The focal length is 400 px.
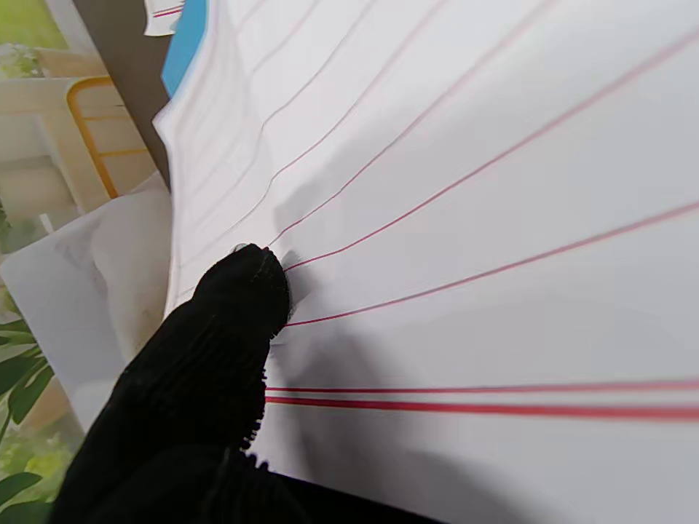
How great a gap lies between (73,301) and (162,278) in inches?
3.99

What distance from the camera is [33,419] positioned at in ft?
1.094

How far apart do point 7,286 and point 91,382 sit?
0.126m

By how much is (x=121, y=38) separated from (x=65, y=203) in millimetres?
194

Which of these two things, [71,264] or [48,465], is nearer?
[48,465]

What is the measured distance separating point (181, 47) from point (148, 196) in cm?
32.6

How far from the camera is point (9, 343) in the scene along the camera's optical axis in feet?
1.113

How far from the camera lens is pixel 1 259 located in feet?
1.179

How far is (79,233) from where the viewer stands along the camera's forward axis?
1.366 feet

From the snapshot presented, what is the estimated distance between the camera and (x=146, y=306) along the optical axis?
0.441m

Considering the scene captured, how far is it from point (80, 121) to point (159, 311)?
25.8 centimetres

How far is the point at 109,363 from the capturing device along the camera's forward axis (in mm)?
394

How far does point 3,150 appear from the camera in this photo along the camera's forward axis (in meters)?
0.397

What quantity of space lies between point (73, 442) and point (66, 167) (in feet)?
1.001

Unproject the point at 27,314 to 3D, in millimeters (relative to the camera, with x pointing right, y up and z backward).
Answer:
(-319, -52, -356)

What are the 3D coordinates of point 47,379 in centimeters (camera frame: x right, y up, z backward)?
(-29.4, -11.4, -35.0)

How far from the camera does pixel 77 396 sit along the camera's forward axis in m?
0.363

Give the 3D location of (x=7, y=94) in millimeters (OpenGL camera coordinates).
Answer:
(-395, 195, -420)

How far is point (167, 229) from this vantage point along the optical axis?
1.606 feet

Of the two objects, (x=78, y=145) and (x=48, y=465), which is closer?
(x=48, y=465)
